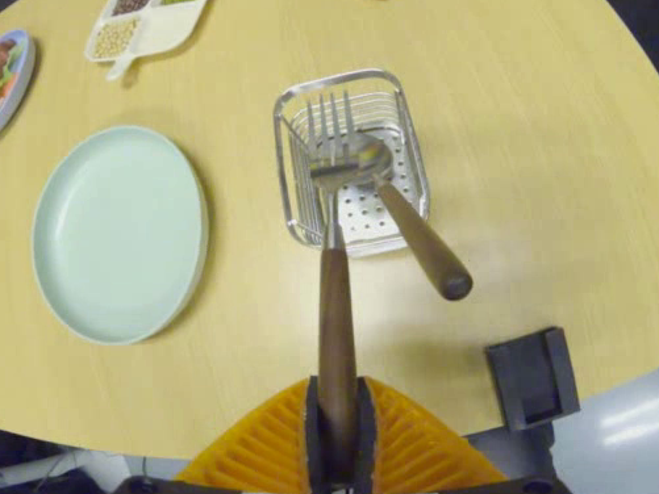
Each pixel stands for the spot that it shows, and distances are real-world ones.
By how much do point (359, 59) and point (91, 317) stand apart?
0.352m

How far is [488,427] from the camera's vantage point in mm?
264

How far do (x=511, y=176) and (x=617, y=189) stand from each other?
0.088m

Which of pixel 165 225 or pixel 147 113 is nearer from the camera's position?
pixel 165 225

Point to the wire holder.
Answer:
[382,220]

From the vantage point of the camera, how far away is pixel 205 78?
0.357 m

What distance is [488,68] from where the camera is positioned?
0.977ft

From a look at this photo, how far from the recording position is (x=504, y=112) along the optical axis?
0.291 m

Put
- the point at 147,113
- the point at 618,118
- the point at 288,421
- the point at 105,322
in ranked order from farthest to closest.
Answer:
1. the point at 147,113
2. the point at 105,322
3. the point at 618,118
4. the point at 288,421

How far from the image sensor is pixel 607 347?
25.1 centimetres

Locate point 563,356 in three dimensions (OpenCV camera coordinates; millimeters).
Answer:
(149, 87, 238)

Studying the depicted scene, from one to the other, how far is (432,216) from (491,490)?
0.799 ft

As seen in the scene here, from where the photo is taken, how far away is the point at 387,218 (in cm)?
29.2

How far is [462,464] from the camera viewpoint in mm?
88

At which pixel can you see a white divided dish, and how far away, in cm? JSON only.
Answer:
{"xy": [155, 9], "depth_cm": 37.0}

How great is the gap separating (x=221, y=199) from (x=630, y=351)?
1.141 ft

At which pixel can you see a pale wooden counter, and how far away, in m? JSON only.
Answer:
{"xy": [553, 109], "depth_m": 0.281}

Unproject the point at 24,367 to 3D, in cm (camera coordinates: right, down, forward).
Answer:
(-34.2, 16.9, 36.3)

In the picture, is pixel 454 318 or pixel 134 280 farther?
pixel 134 280

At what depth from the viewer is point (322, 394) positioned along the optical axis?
4.96 inches
